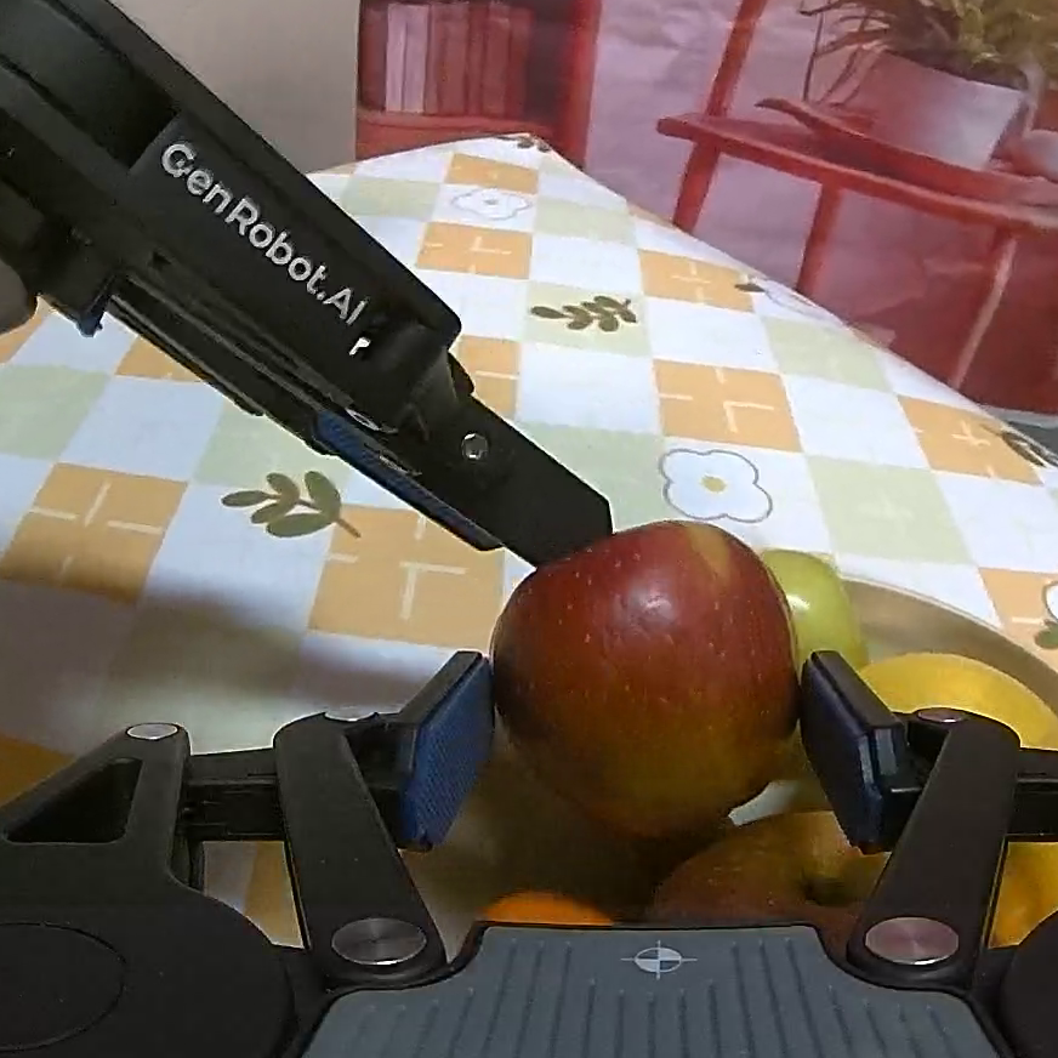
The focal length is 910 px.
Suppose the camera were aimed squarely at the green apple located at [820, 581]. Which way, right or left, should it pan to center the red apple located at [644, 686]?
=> Left
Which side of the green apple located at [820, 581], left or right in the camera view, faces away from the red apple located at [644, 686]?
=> Right
